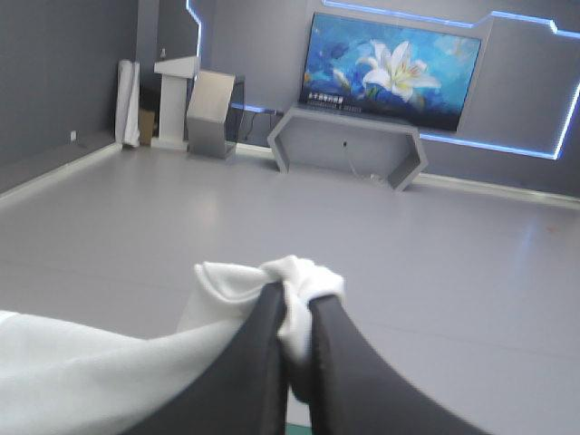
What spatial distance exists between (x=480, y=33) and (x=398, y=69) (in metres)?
1.008

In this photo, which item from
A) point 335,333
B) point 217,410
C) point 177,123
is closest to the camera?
point 217,410

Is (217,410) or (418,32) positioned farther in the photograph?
(418,32)

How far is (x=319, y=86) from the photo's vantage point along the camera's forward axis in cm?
571.0

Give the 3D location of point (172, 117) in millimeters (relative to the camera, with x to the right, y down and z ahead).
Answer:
(-1351, -919, 5211)

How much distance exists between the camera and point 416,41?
545.9cm

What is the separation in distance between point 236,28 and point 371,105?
1.950 m

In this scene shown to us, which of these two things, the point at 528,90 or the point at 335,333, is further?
the point at 528,90

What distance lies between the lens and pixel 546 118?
5559 millimetres

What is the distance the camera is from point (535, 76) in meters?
5.424

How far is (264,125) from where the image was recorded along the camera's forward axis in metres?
5.677

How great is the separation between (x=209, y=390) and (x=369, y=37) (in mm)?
5858

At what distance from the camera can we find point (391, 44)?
550.0cm

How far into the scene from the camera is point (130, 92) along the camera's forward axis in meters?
5.116

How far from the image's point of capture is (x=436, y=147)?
5.738 m

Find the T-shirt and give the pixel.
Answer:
(294,270)

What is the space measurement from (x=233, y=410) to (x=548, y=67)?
634.1 cm

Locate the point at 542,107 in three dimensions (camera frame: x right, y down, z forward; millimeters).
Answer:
(3097, -1090, 5526)
